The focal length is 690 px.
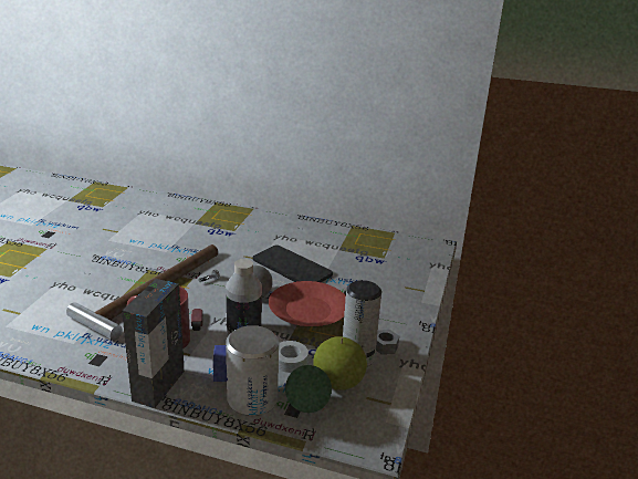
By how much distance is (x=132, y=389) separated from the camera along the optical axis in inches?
38.39

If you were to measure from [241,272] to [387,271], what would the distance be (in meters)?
0.37

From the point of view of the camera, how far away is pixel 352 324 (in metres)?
1.05

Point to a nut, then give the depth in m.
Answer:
(387, 342), 1.113 m

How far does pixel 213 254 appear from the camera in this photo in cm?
134.6

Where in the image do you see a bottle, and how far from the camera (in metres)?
(243, 297), 1.079 metres

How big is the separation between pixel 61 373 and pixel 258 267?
0.38m

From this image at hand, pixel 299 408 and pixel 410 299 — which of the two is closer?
pixel 299 408

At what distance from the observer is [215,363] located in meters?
1.02

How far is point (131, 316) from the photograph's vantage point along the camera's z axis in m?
0.91

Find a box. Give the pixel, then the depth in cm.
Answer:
(154, 342), 93.6 cm

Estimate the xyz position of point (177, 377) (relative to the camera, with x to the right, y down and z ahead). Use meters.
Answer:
(-0.214, 0.210, 1.032)

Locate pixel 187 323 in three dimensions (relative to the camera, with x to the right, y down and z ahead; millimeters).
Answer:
(-211, 135, 1094)

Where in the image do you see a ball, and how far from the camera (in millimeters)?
[307, 388], 952 millimeters

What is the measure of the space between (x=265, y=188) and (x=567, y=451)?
43.01 inches

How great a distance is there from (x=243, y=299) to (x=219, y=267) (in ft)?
0.87

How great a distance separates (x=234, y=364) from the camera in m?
0.94

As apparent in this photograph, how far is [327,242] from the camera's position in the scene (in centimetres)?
143.9

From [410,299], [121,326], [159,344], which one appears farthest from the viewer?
[410,299]

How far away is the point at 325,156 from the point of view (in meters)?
1.56
